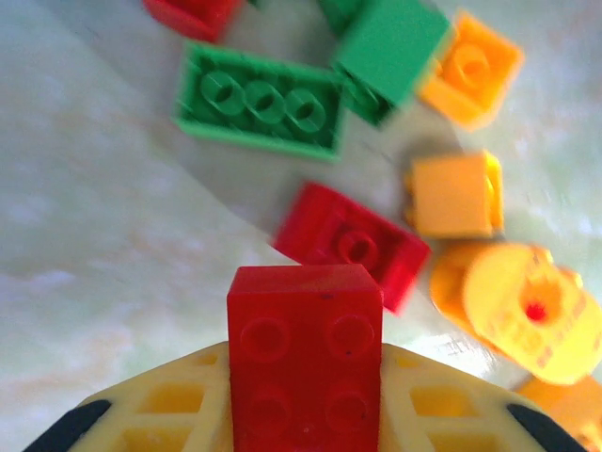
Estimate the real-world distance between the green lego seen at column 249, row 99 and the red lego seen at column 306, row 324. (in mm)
103
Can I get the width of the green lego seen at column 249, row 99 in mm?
33
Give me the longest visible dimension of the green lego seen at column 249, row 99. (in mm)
63
